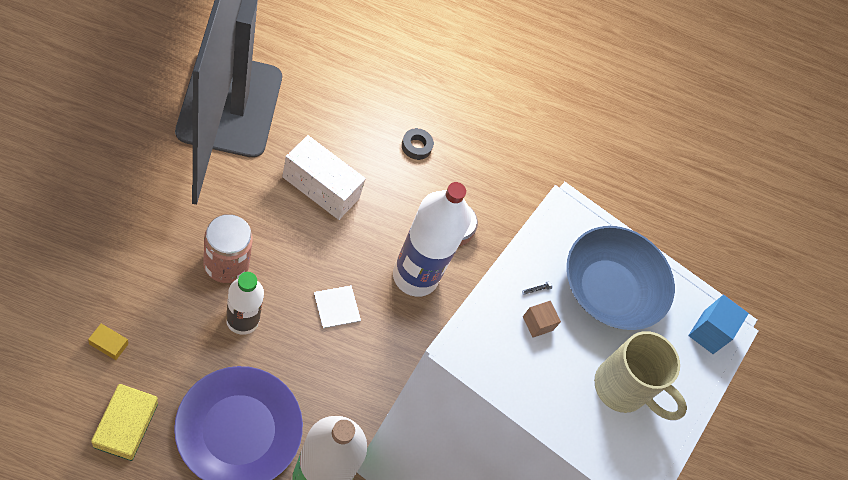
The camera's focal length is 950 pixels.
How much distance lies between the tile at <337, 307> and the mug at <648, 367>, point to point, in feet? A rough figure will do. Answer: approximately 2 feet
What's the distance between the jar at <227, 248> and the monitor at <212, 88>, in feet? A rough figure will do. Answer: approximately 1 foot
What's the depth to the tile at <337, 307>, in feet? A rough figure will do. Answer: approximately 6 feet
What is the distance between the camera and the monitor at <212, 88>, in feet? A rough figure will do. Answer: approximately 5 feet
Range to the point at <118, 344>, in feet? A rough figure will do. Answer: approximately 5 feet
